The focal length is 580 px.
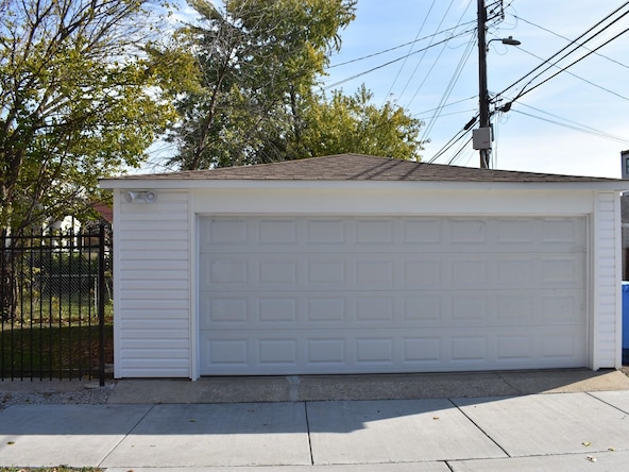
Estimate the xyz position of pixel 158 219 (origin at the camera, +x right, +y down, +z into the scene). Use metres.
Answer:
(-2.01, -0.21, 7.42)

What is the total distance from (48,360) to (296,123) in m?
16.3

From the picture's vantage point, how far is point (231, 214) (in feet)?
24.7

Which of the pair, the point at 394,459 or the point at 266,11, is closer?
the point at 394,459

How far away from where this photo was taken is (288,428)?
584 cm

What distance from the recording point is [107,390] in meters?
6.99

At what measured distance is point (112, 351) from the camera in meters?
8.83

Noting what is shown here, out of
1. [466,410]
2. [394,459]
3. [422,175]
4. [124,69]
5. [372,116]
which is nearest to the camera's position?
[394,459]

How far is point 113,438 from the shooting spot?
5554mm

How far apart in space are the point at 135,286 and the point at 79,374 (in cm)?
136

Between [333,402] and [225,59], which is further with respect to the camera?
[225,59]

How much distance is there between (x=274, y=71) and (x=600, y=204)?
16.2m

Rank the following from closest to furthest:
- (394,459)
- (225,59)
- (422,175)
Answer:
(394,459)
(422,175)
(225,59)

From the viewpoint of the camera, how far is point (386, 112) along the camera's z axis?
24.5 metres

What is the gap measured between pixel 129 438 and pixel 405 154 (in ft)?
68.9

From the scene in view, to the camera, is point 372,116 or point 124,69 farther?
point 372,116

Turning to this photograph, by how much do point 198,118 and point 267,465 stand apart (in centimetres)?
1574

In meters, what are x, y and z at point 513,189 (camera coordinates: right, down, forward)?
(2.61, -0.61, 7.59)

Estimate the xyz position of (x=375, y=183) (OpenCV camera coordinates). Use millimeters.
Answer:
(774, -667, 7329)

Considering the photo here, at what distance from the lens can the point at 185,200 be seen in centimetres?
744

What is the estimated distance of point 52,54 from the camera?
11.3m

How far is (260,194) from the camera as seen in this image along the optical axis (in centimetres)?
748

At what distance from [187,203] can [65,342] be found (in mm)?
4132
